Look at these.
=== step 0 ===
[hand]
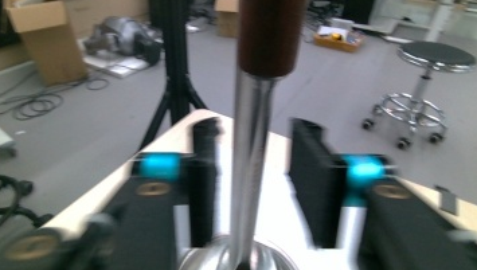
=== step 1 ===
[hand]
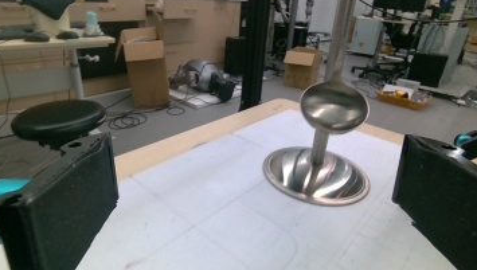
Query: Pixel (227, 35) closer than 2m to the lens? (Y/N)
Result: N
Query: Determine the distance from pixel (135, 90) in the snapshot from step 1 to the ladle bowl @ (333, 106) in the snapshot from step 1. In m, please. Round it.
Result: around 2.1m
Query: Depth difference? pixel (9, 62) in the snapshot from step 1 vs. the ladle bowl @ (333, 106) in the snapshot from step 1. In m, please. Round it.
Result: around 1.4m
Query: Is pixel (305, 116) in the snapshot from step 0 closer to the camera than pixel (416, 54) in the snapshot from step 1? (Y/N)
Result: Y
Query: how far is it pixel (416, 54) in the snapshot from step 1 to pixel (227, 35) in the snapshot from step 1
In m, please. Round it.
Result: around 2.1m
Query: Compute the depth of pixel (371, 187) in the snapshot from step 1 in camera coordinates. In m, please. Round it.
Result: around 0.4m
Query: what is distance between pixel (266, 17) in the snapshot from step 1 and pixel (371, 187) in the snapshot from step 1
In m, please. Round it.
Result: around 1.1m
